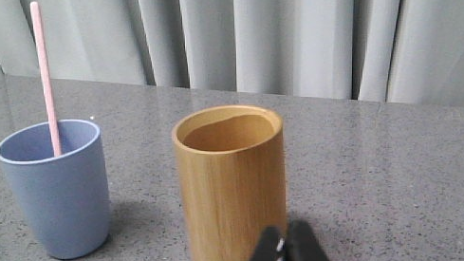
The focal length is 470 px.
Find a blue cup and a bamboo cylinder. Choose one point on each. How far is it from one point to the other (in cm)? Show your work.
Blue cup: at (61, 192), depth ≈ 36.7 cm
Bamboo cylinder: at (225, 139), depth ≈ 38.0 cm
Gap in the image plane ≈ 13.2 cm
Depth gap = 38.0 − 36.7 = 1.3 cm
Total distance = √(gap in the image plane² + depth gap²) = √(13.2² + 1.3²) = 13.3 cm
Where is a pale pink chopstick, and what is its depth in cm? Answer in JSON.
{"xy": [35, 11], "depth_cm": 40.4}
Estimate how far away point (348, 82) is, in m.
0.716
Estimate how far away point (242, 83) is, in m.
0.759
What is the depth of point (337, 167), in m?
0.535
